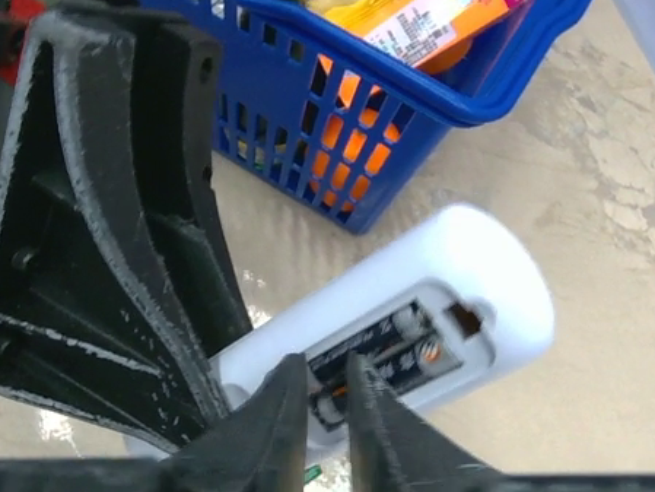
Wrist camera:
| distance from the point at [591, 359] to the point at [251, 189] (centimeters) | 30.2 |
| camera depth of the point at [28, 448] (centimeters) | 35.7 |
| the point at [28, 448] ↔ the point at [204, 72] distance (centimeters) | 30.2 |
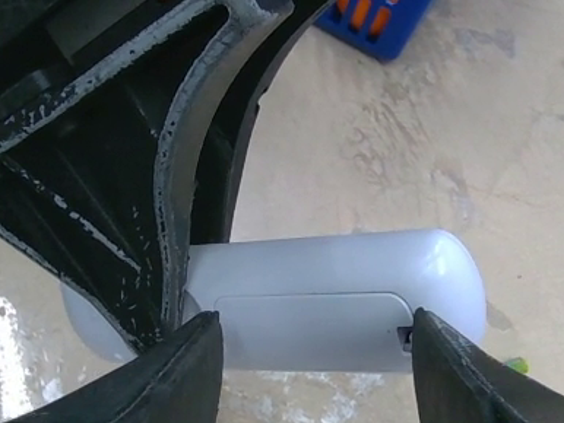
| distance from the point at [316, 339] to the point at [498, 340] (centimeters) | 22.4 |
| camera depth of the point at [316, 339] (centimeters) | 15.9 |
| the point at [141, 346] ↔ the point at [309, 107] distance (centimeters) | 26.2 |
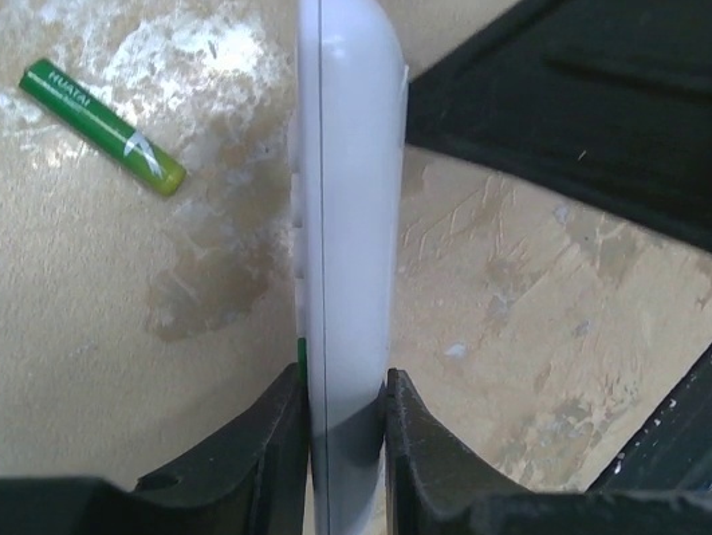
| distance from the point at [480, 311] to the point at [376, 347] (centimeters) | 10.6 |
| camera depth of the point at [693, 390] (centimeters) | 26.6 |
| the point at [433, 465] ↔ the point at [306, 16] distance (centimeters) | 7.1 |
